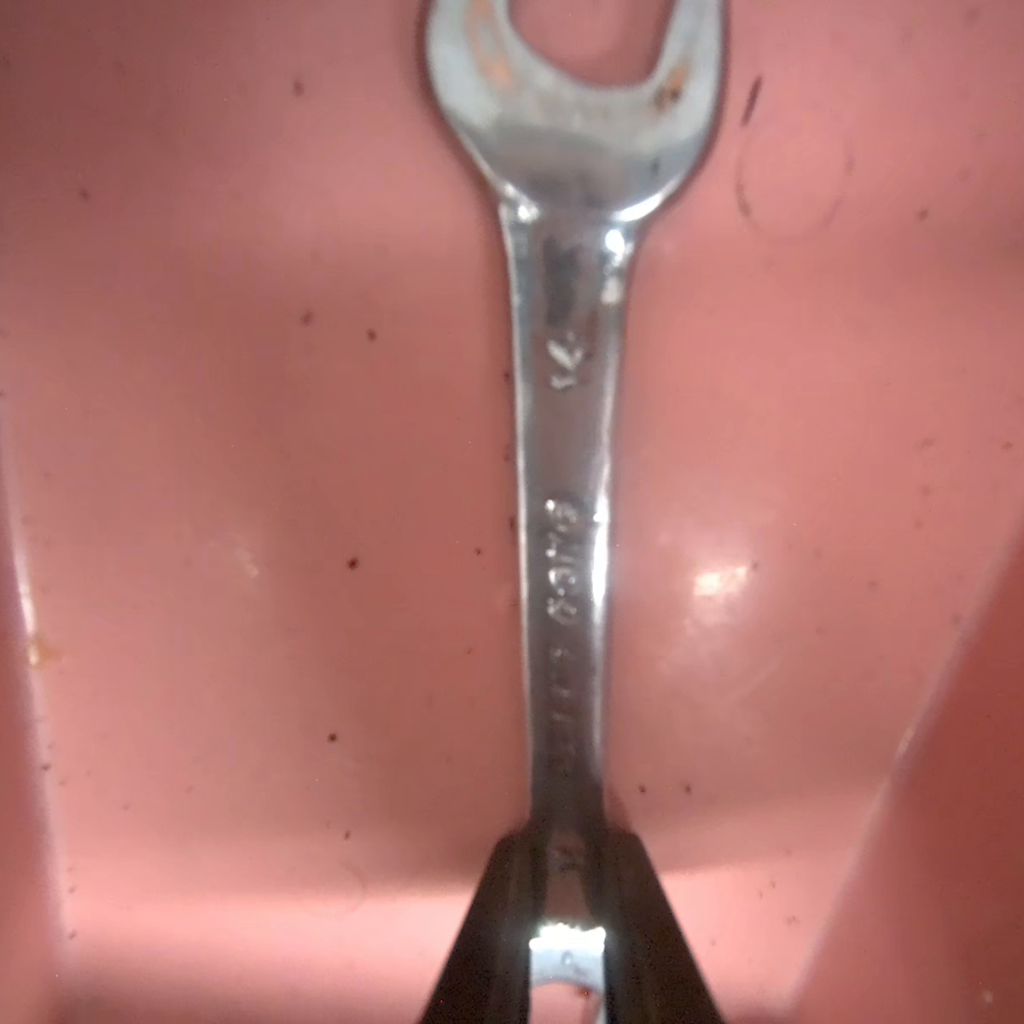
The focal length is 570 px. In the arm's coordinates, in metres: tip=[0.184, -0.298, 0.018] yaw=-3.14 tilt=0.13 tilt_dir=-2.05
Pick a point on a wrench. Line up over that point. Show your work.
Wrench: pixel (586, 154)
Spot straight below the gripper: (576, 840)
Error right in the image ~ 0.001 m
Error up in the image ~ 0.092 m
Image right, in the arm's axes = (cos(yaw), sin(yaw)) = (cos(-3.14), sin(-3.14)) = (-1.000, -0.002)
Image up, in the arm's axes = (-sin(yaw), cos(yaw)) = (0.002, -1.000)
Move = error right * image right + error up * image up = 0.001 * (-1.000, -0.002) + 0.092 * (0.002, -1.000) = (-0.001, -0.092) m
New position = tip + move = (0.184, -0.298) + (-0.001, -0.092) = (0.183, -0.390) m
Distance to move = sqrt((-0.001)**2 + (-0.092)**2) = 0.092 m
Lined up before the move (within 0.02 m)? 0.092 >= 0.02, so no
